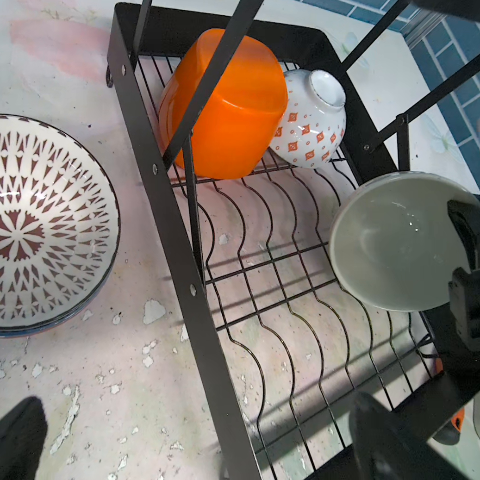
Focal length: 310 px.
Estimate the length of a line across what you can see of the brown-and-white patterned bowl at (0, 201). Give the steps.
Actual span ≈ 11.6 cm
Opposite edges: (0, 114), (0, 335)
Apparent span = 335 - 114 = 221 px
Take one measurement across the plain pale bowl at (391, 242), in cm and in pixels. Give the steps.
Actual span ≈ 11.5 cm
Opposite edges: (389, 309), (415, 171)
Apparent span = sqrt((415 - 389)^2 + (309 - 171)^2) = 140 px
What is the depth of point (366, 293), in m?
0.285
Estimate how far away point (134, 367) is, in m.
0.250
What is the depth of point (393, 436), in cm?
7.2
